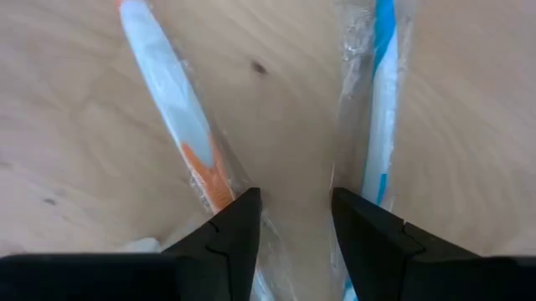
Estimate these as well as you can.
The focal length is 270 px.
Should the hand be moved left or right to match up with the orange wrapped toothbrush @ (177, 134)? left
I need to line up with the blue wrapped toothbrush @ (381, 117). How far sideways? 1.2 inches right
